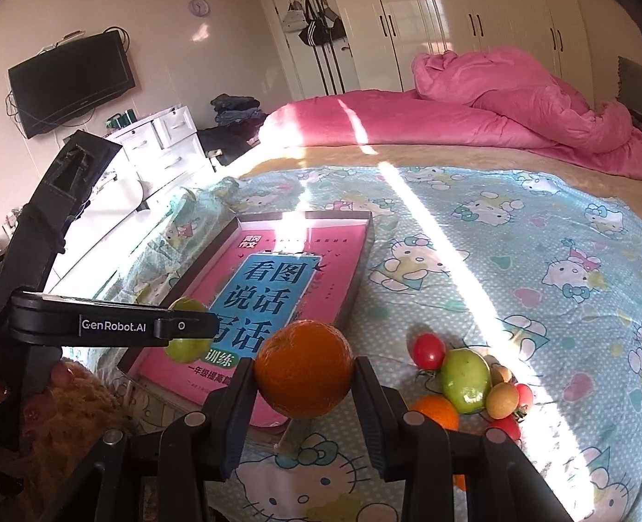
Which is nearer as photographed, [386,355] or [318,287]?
[386,355]

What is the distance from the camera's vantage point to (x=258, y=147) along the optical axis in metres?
1.015

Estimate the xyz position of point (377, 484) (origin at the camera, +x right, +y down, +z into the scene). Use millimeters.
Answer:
(43, 154, 150)

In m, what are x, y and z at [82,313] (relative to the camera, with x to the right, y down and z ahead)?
(-0.100, 0.019, 0.087)

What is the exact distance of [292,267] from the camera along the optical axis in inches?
13.96

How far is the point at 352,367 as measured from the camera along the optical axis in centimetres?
10.4

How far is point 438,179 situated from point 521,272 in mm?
276

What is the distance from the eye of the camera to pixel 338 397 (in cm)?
9.9

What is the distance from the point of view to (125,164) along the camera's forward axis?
1119mm

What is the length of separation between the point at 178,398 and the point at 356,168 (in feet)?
1.728

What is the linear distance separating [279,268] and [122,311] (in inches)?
10.18

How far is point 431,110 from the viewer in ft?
2.289

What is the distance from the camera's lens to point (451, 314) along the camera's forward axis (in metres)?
0.254

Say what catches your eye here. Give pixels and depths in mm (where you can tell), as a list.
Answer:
- wall TV [70, 88]
- green fruit [466, 379]: 176 mm
- Hello Kitty sheet [516, 264]: 285 mm
- pink duvet [516, 102]
- red tomato [428, 350]: 211 mm

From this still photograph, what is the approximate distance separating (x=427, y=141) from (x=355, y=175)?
11.64 inches

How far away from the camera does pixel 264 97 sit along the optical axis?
2.611 metres

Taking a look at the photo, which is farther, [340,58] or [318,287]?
[340,58]

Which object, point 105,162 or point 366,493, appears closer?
point 105,162
